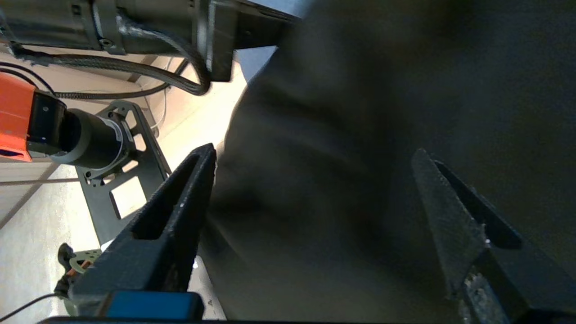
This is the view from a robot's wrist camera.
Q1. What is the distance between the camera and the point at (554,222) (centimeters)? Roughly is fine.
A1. 19 centimeters.

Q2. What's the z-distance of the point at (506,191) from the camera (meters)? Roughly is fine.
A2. 0.21 meters.

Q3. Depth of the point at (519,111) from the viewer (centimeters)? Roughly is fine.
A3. 21 centimeters.

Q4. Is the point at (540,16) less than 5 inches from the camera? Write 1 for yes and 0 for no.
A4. 0

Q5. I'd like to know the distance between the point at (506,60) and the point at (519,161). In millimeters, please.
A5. 75 millimeters.

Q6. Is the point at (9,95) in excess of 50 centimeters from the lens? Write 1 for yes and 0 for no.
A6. 0

